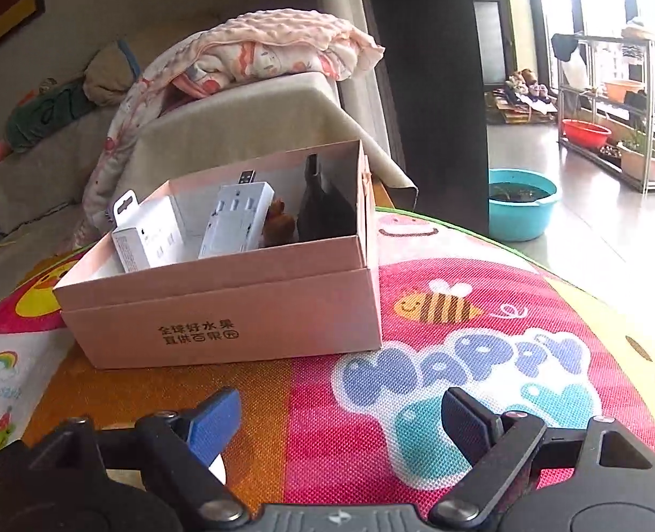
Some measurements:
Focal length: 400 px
Is the distance from the camera to point (441, 113) smaller than the distance from the camera to point (254, 106)? (yes/no) -> No
Is the distance from the camera to point (600, 394) smaller than the distance from the camera to point (38, 220)? (yes/no) -> Yes
Is the distance from the camera to point (512, 91) smaller than the distance from the camera to point (334, 1)? (yes/no) -> No
